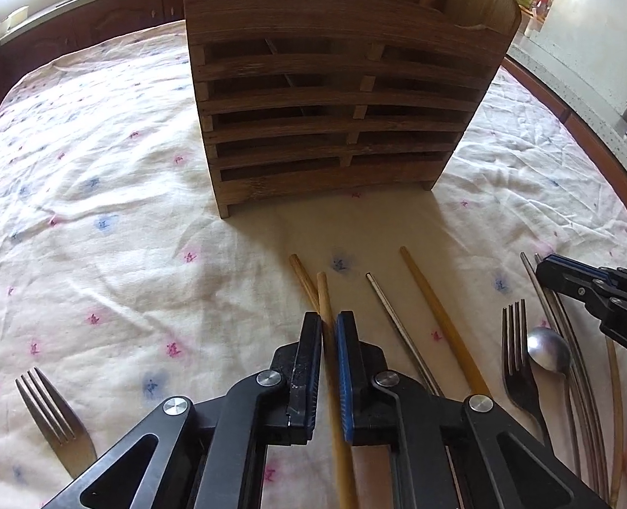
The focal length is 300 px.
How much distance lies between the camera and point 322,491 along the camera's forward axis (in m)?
0.097

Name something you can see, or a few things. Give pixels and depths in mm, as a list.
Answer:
- cream cloth [92, 196]: 156 mm

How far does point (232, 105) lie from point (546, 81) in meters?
0.566

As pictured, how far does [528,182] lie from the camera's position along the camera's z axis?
0.714ft

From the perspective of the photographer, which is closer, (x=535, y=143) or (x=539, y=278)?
(x=539, y=278)

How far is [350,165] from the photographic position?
0.156 metres

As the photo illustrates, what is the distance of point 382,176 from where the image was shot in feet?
0.563

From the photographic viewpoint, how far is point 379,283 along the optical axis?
15.1cm

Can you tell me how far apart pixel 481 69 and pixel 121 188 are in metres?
0.217

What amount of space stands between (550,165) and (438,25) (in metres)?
0.256

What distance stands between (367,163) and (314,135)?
3.8cm

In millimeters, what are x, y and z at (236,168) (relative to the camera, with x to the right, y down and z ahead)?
(-37, -41, 139)

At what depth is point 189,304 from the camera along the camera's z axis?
133mm

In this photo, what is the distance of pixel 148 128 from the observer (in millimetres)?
193

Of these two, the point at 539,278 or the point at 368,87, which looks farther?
the point at 539,278

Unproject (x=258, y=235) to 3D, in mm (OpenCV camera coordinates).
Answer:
(-29, -10, 157)

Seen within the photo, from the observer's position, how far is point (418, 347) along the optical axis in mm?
135

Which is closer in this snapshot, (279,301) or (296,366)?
(296,366)
